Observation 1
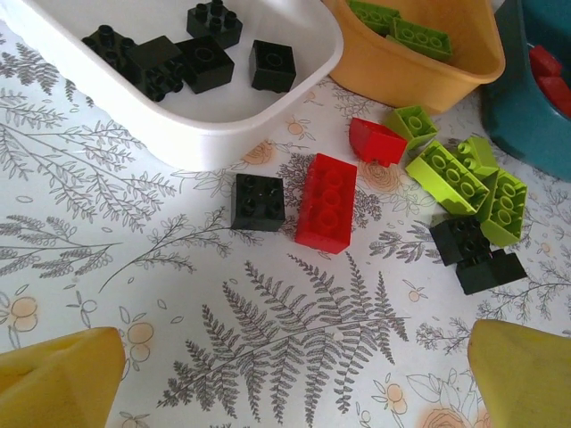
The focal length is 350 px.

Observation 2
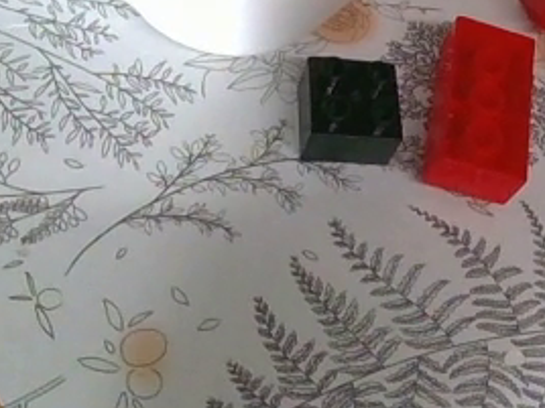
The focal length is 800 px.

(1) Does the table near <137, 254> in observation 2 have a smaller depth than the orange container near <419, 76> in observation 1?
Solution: yep
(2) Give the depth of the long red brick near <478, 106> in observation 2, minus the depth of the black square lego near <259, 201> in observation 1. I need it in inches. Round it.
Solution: 2 inches
